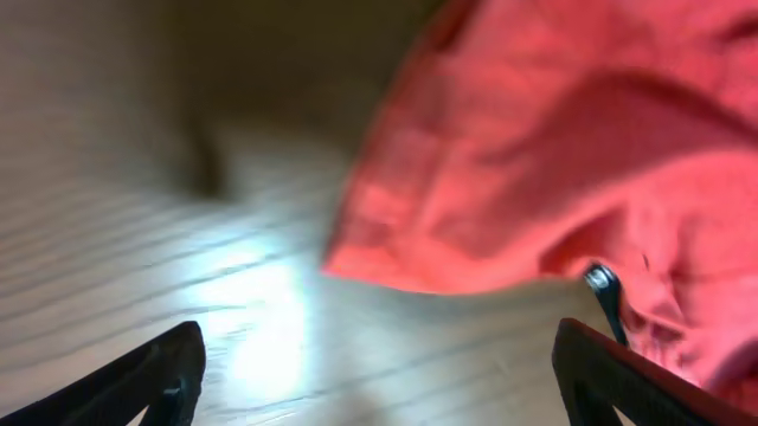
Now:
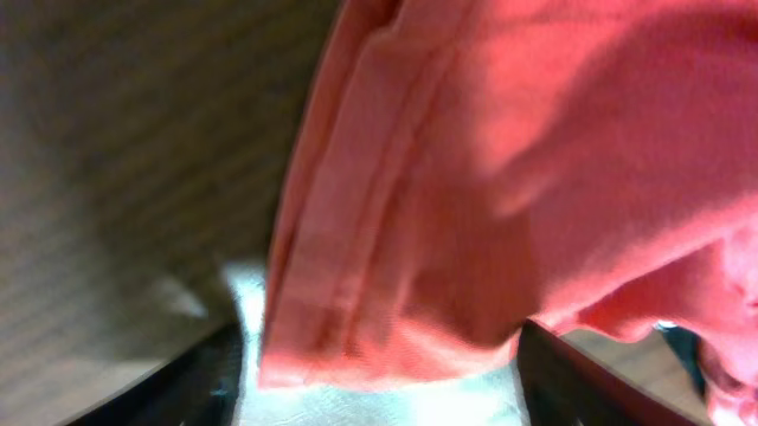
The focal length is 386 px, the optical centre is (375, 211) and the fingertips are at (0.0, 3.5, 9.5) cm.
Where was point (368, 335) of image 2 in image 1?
[402, 247]
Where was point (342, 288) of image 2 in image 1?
[393, 211]
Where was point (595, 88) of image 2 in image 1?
[558, 113]
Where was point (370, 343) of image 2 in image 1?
[402, 252]
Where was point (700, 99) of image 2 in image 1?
[617, 128]
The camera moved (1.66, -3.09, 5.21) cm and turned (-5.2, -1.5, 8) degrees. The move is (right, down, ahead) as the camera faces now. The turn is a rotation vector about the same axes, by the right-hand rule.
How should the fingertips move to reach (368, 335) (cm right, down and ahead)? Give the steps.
Same point in image 1: (402, 247)
Lens distortion: small
Without the rotation = (402, 247) rotated by (5.2, 1.5, -8) degrees = (414, 207)
Parallax in y = 207 - 335 = -128 px
Pixels from centre = 207 - 211 = -4 px
Depth = (focal length * move down - pixels from centre * move ahead) / parallax = (386 * (-3.09) - (-4) * 5.21) / (-128) = (-1192.74 - (-20.84)) / (-128) = -1171.9 / (-128) = 9.2 cm
Right of the camera = (x - centre x) * depth / focal length = (368 - 375) * 9.2 / 386 = -0.2 cm
Down from the camera = (y - centre y) * depth / focal length = (335 - 211) * 9.2 / 386 = 3.0 cm
From the fingertips = (right, down, depth) - fingertips = (-0.2, 3.0, 9.2) - (0.0, 3.5, 9.5) = (-0.2, -0.5, -0.3) cm
If I closed now, would that point be between the fingertips? yes
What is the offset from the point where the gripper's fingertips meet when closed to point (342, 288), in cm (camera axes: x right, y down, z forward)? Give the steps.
Same point in image 1: (393, 211)
Lens distortion: small
Without the rotation = (393, 211) rotated by (5.2, 1.5, -8) degrees = (401, 173)
Parallax in y = 173 - 288 = -115 px
Pixels from centre = 173 - 211 = -38 px
Depth = (focal length * move down - pixels from centre * move ahead) / parallax = (386 * (-3.09) - (-38) * 5.21) / (-115) = (-1192.74 - (-197.98)) / (-115) = -994.76 / (-115) = 8.7 cm
Right of the camera = (x - centre x) * depth / focal length = (342 - 375) * 8.7 / 386 = -0.7 cm
Down from the camera = (y - centre y) * depth / focal length = (288 - 211) * 8.7 / 386 = 1.7 cm
From the fingertips = (right, down, depth) - fingertips = (-0.7, 1.7, 8.7) - (0.0, 3.5, 9.5) = (-0.7, -1.8, -0.8) cm
If I closed now, would that point be between the fingertips? no
